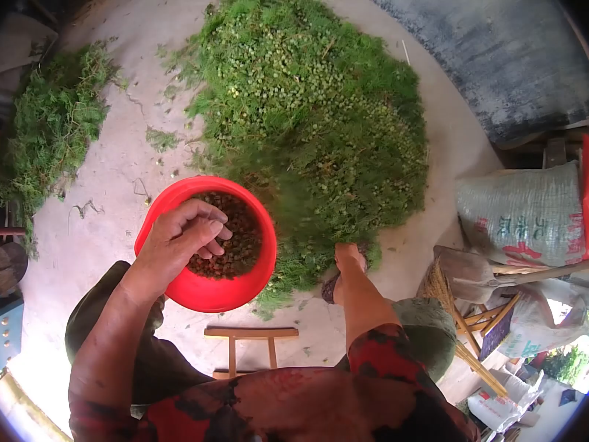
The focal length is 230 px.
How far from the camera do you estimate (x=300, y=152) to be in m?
0.624

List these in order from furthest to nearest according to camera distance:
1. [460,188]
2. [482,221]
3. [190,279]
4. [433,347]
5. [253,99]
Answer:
[460,188] > [482,221] > [253,99] > [190,279] > [433,347]

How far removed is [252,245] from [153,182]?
0.383m

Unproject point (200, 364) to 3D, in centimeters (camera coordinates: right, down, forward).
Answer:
(-36.3, 56.3, 70.0)

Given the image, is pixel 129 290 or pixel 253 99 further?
pixel 253 99

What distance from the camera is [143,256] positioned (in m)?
0.186

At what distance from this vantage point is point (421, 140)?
776 millimetres

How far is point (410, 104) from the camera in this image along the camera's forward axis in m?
0.735

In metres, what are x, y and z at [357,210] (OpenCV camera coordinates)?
(0.197, -0.032, 0.698)

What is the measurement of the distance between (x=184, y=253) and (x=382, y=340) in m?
0.280

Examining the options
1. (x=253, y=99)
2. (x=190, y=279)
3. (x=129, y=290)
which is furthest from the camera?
(x=253, y=99)

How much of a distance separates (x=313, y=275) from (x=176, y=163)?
0.558 metres

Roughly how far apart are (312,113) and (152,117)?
0.532 meters

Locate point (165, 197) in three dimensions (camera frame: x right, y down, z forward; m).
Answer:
(-0.247, -0.045, 0.384)

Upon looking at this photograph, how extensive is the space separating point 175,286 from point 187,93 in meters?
0.593

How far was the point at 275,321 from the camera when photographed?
0.725 m

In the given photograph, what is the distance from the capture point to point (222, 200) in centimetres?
51.9

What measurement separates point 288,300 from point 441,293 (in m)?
0.611

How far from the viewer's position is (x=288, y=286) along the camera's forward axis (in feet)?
2.283

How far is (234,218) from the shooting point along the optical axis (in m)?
0.542

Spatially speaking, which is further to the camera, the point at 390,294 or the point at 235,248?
the point at 390,294

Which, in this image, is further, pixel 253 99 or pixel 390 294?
pixel 390 294

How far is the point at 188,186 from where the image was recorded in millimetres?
404
